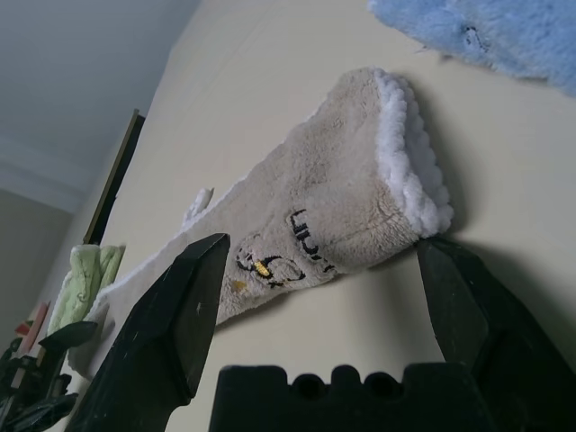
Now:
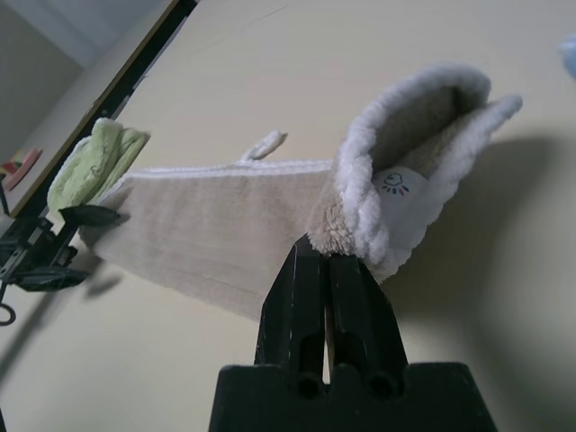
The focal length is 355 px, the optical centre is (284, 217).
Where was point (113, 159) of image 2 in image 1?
[97, 280]
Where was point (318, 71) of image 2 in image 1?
[230, 126]
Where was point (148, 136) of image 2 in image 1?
[123, 247]
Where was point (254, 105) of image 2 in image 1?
[191, 179]
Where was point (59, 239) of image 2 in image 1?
[49, 372]
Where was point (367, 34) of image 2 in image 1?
[258, 79]
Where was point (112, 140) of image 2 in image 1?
[90, 263]
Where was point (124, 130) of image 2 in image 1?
[100, 250]
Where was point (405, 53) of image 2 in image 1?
[285, 78]
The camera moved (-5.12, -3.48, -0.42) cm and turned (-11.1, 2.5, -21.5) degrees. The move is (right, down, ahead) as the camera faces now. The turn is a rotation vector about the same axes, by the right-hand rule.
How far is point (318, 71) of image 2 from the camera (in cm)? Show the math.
In image 1: (230, 126)
Lens distortion: small
Without the rotation = (230, 126) rotated by (11.1, -2.5, 21.5) degrees = (263, 31)
Shift in x = 263 - 318 = -55 px
Pixels from centre = 263 - 284 = -21 px
Depth = (focal length * move right - pixels from centre * move ahead) / shift = (355 * (-5.12) - (-21) * (-0.42)) / (-55) = (-1817.6 - 8.82) / (-55) = -1826.42 / (-55) = 33.2 cm
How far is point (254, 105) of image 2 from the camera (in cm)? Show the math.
In image 1: (191, 179)
Lens distortion: small
Without the rotation = (191, 179) rotated by (11.1, -2.5, 21.5) degrees = (205, 71)
Shift in x = 205 - 254 = -49 px
Pixels from centre = 205 - 284 = -79 px
Depth = (focal length * move right - pixels from centre * move ahead) / shift = (355 * (-5.12) - (-79) * (-0.42)) / (-49) = (-1817.6 - 33.18) / (-49) = -1850.78 / (-49) = 37.8 cm
